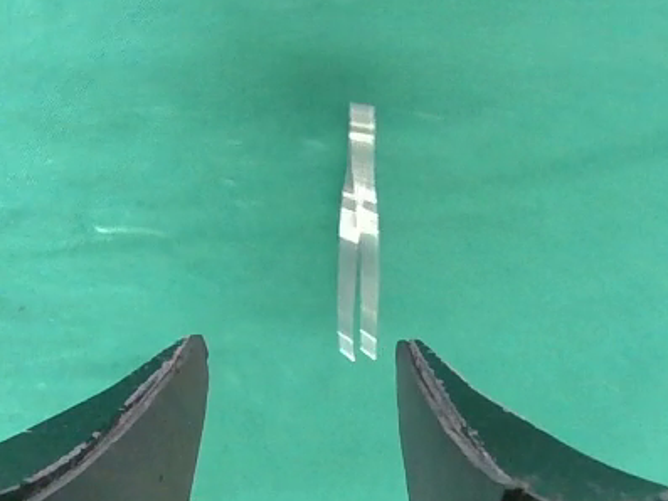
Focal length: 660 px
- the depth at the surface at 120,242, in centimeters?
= 23.7
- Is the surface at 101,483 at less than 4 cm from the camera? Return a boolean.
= false
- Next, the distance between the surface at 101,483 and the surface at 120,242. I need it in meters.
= 0.168
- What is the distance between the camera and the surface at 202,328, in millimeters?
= 255
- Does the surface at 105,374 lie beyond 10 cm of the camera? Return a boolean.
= true
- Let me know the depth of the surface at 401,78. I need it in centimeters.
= 22.3
